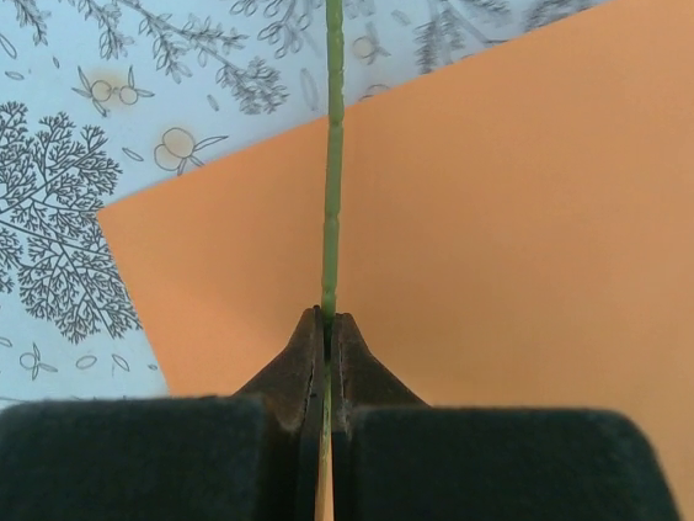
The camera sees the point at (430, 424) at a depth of 0.03 meters.
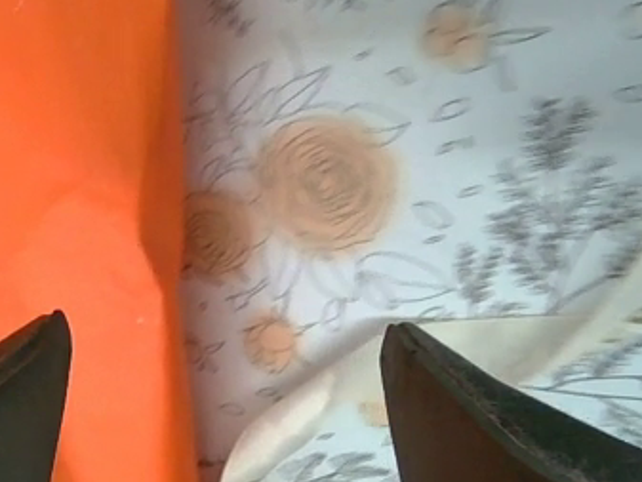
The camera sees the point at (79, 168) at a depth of 0.19 meters.
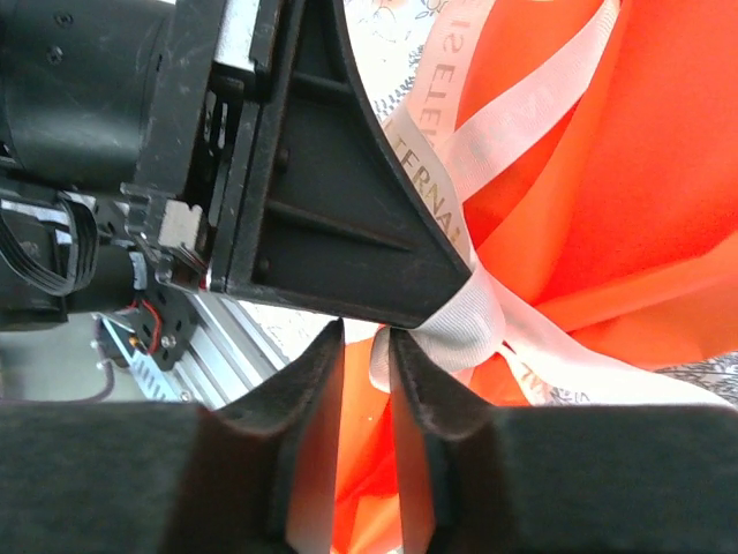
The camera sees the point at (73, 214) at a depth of 0.14 meters.
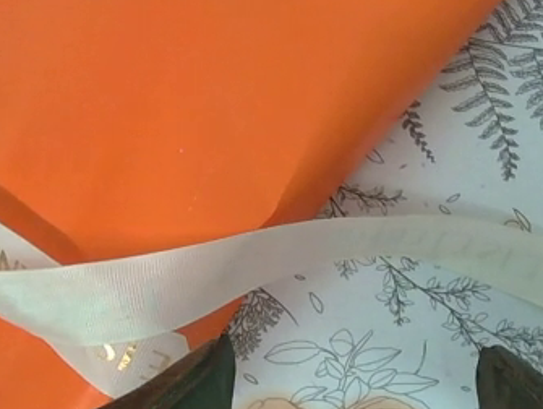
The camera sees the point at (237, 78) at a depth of 0.22 meters.
